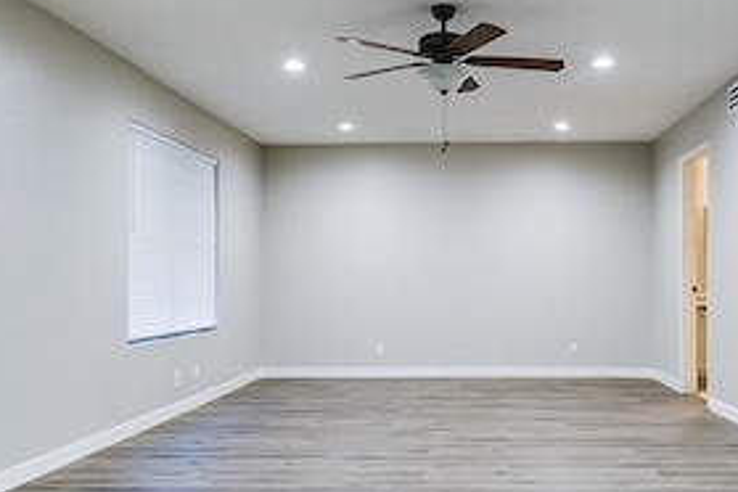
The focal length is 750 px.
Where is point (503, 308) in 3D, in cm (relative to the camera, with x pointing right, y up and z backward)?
(149, -68, -802)

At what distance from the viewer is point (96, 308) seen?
487 cm

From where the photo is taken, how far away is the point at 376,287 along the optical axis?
8215mm

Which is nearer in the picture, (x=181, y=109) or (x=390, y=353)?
(x=181, y=109)

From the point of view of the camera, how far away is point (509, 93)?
582 cm

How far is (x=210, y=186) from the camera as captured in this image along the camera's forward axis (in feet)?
23.0

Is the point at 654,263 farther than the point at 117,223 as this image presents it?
Yes

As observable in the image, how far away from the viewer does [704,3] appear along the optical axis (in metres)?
3.89

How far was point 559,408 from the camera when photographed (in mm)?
5995

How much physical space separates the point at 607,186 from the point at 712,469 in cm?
445

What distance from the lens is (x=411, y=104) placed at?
6285 millimetres

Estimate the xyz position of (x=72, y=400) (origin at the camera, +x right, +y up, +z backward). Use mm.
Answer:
(-1698, -908, -4571)

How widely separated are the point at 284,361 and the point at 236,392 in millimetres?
1154

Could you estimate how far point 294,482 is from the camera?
3912mm

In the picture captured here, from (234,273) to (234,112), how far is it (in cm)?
162

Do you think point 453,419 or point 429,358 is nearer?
point 453,419

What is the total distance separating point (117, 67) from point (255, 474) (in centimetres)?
285

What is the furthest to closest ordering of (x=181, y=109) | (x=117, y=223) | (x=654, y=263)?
(x=654, y=263)
(x=181, y=109)
(x=117, y=223)

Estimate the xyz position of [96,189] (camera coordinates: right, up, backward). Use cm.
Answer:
(-166, 35, -490)

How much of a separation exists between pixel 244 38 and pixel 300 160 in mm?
3679

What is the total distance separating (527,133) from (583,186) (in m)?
0.97

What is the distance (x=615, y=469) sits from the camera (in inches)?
157

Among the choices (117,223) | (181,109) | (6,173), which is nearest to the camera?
(6,173)
